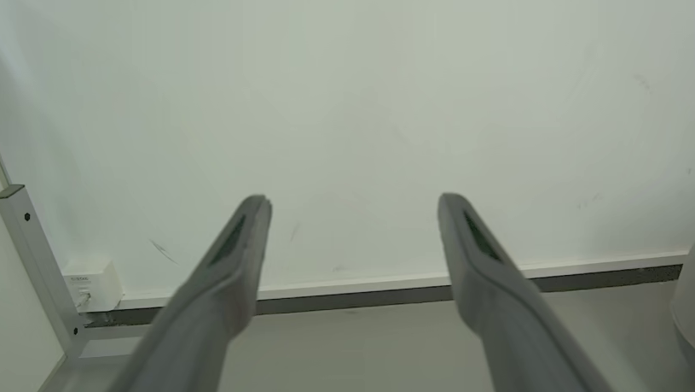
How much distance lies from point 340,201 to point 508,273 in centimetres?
69.4

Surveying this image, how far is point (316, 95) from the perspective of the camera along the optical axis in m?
0.69

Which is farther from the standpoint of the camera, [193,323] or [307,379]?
[307,379]

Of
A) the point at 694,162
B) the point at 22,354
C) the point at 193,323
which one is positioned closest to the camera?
the point at 193,323

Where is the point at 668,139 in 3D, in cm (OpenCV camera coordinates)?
(58.8, -10.3, 74.3)

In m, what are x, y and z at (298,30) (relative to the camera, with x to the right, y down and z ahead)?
(-0.077, -0.261, 0.641)

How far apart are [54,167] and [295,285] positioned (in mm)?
496

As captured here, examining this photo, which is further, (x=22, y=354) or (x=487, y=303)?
(x=22, y=354)

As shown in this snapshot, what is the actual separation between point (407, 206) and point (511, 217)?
0.673 ft

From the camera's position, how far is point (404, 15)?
63.7 cm

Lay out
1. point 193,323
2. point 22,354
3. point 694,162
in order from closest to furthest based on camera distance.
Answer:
point 193,323 → point 22,354 → point 694,162

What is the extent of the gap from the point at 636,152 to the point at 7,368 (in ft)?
3.53

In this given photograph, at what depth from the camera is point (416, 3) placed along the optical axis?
2.066 feet

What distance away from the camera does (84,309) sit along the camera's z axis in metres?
0.81

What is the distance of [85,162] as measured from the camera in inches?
28.55

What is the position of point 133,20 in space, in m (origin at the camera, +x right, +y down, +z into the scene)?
(-0.334, -0.275, 0.627)

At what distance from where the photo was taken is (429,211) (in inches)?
31.06

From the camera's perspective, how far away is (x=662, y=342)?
74.4 centimetres

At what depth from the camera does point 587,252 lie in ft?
2.77

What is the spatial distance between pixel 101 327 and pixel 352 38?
0.75 m

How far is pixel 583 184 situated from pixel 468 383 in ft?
1.37

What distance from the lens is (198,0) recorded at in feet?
2.02

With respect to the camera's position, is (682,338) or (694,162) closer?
(682,338)
